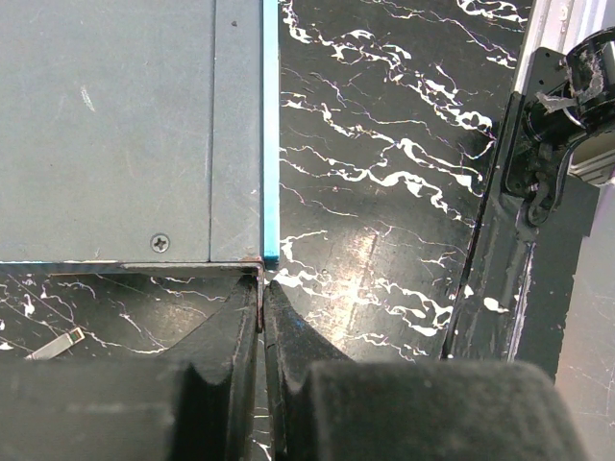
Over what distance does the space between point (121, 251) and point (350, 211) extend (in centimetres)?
36.8

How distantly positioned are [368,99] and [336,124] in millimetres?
51

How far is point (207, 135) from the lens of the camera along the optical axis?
0.390 ft

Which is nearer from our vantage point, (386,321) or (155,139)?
(155,139)

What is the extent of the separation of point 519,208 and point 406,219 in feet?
0.45

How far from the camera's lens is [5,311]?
37.8 centimetres

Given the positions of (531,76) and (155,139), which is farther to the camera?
(531,76)

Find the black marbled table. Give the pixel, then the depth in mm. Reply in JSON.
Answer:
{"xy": [365, 192], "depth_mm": 473}

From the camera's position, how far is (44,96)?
0.12 meters

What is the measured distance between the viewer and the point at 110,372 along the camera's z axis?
3.2 cm

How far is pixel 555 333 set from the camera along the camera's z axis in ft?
1.58

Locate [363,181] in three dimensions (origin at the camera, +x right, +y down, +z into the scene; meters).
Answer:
(0.062, -0.055, 0.475)

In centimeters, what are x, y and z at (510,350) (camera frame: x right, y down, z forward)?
(21.8, 12.9, 46.8)

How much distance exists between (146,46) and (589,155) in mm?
568

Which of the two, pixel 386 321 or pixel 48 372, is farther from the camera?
pixel 386 321

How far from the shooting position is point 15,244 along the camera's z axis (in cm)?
10.8

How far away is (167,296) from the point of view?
16.17 inches

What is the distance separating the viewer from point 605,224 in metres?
0.52
